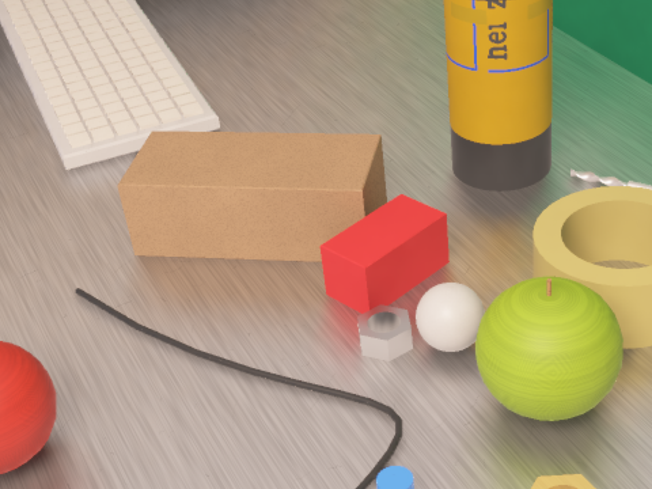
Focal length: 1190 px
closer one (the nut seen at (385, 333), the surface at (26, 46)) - The nut seen at (385, 333)
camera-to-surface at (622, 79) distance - 100.5 centimetres
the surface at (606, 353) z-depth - 63.8 centimetres
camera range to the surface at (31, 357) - 68.5 centimetres
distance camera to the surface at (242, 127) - 100.5 centimetres
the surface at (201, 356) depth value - 75.6 centimetres
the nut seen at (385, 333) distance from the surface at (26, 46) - 57.0 centimetres
